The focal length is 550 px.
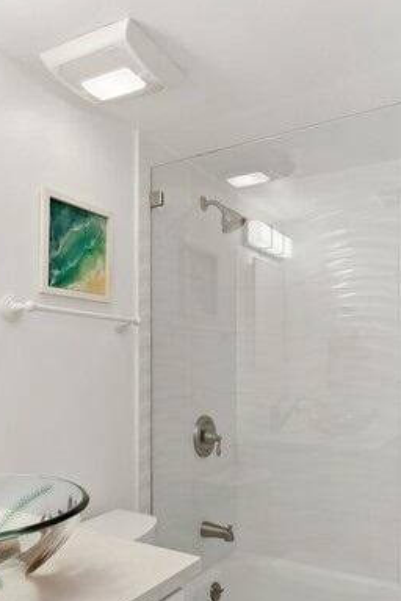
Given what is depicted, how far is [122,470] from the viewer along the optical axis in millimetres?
1971

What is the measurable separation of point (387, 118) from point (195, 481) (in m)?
1.54

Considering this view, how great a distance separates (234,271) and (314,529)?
3.59 feet

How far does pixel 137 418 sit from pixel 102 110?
113cm

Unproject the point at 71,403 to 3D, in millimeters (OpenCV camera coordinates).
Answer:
(-423, 336, 1739)

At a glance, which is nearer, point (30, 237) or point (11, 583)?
point (11, 583)

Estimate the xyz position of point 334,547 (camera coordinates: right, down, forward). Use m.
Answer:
(0.53, 0.98, 2.11)

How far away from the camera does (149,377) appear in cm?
216

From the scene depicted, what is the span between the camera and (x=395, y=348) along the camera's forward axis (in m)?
2.08

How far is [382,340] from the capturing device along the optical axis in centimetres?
210

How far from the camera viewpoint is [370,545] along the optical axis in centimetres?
209

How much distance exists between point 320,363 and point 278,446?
0.38 metres

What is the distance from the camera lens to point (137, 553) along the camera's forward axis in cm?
105

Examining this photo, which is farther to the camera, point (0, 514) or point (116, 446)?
point (116, 446)

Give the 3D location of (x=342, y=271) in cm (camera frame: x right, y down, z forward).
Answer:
(54, -11, 217)

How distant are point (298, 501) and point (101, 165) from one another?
151 centimetres

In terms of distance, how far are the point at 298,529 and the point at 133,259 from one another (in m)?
1.27

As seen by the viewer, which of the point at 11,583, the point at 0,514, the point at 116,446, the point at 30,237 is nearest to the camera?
the point at 11,583

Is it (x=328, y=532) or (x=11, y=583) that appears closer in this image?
(x=11, y=583)

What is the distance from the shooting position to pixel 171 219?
2259 mm

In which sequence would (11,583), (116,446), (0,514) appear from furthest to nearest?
1. (116,446)
2. (0,514)
3. (11,583)

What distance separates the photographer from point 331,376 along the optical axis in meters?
2.16

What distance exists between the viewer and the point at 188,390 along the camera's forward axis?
2.20m
